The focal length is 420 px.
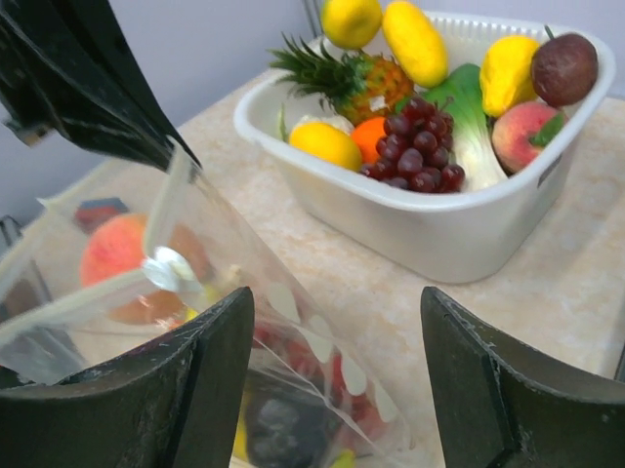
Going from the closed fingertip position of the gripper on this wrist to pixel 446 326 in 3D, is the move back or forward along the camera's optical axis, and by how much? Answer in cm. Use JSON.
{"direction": "back", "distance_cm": 3.6}

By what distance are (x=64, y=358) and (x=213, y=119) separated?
2.240ft

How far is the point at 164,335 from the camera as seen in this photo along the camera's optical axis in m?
0.10

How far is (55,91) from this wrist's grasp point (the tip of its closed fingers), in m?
0.20

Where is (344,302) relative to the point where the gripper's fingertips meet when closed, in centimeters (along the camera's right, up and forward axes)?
(2.5, -5.2, 29.9)

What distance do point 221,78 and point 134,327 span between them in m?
0.82

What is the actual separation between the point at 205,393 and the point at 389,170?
11.76 inches

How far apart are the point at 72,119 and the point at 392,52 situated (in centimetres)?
38.9

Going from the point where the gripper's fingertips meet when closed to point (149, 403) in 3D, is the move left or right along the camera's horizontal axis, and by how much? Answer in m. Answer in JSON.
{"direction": "left", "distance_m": 0.036}

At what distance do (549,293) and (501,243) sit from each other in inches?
2.91

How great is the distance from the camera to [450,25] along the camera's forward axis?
19.23 inches

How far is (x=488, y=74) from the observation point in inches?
16.43

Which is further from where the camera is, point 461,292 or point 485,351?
point 461,292

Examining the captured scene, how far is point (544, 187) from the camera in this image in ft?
1.21

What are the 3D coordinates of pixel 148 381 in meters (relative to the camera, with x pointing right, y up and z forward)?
(-0.027, -0.025, 0.073)

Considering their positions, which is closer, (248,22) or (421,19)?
(421,19)

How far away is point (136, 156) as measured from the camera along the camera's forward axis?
0.27 metres

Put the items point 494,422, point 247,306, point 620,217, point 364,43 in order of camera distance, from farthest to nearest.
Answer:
point 364,43 → point 620,217 → point 247,306 → point 494,422

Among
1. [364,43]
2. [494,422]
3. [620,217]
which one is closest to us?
[494,422]

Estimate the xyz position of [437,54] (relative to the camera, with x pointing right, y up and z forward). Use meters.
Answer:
(0.142, 0.204, 0.467)

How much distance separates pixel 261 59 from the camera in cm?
93.7

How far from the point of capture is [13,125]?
25.5 centimetres

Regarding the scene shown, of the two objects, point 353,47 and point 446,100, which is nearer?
point 446,100

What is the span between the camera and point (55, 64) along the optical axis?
215 millimetres

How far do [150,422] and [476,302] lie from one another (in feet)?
1.24

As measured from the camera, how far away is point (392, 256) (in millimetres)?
447

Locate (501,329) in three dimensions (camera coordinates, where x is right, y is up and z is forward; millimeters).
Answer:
(175, -88, 375)
